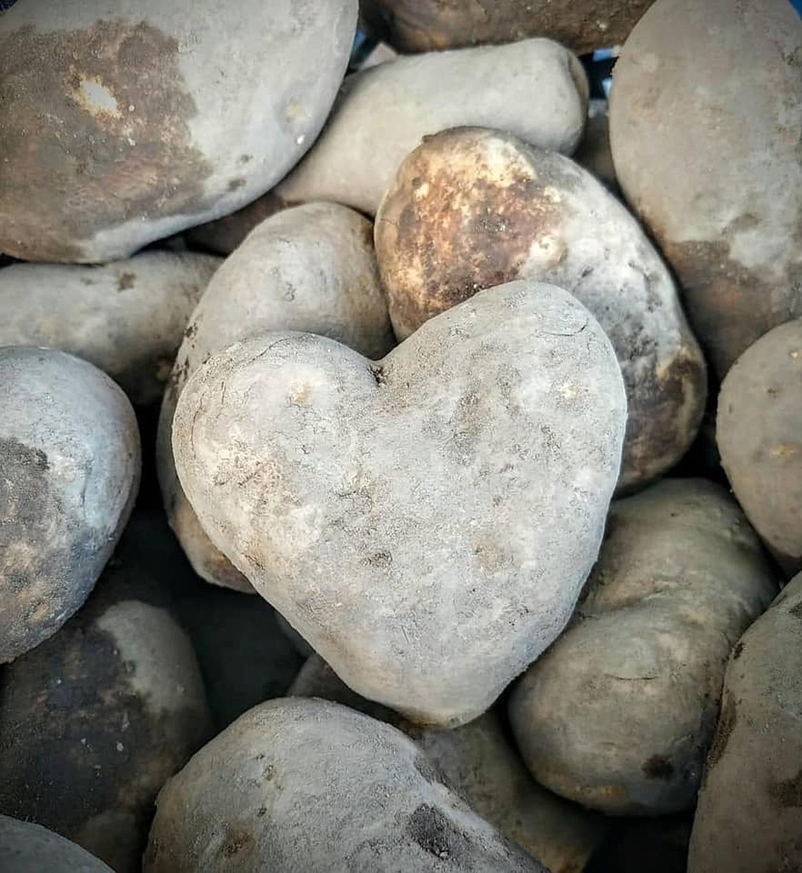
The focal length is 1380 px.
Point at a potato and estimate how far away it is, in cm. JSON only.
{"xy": [414, 488], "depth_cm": 24.9}
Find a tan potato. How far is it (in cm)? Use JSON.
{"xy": [274, 297], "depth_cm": 28.8}
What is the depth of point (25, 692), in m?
0.282
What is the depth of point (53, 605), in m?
0.273
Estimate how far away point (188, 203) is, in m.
0.308
